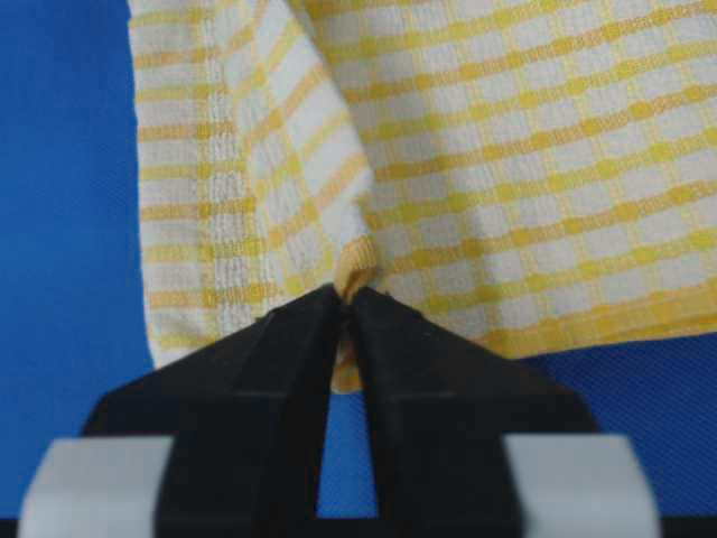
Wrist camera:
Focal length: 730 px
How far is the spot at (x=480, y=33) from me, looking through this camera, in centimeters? 21.0 cm.
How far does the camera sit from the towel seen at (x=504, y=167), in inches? 7.8 in.
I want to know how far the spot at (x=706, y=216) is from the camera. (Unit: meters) 0.183 m.
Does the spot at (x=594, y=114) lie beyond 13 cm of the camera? Yes.
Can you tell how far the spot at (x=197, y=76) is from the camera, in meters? 0.218 m.
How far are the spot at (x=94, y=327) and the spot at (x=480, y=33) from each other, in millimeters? 143 mm.
